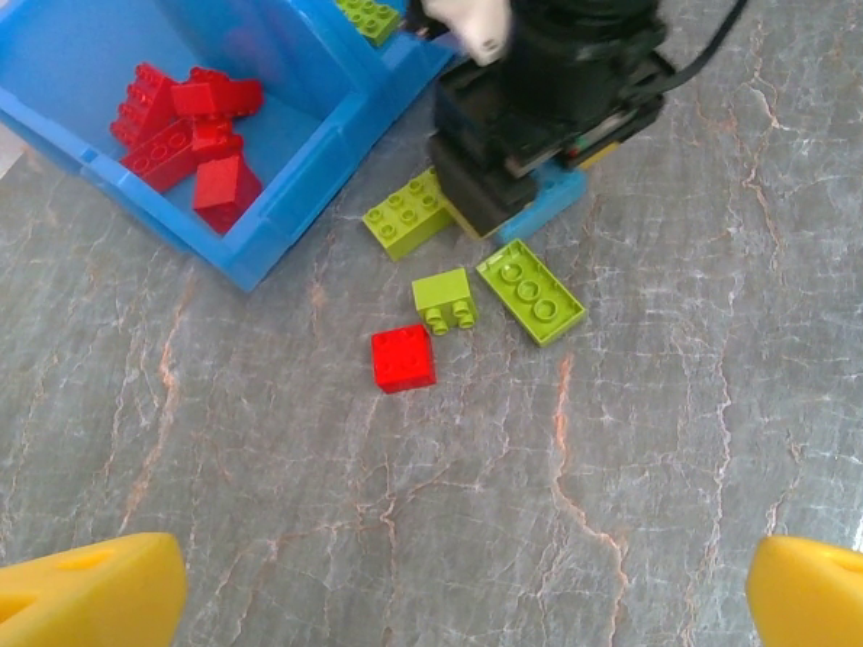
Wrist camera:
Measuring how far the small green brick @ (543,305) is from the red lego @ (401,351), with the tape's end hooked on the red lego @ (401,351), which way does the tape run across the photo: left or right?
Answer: right
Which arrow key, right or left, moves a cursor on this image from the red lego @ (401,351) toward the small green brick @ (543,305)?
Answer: right
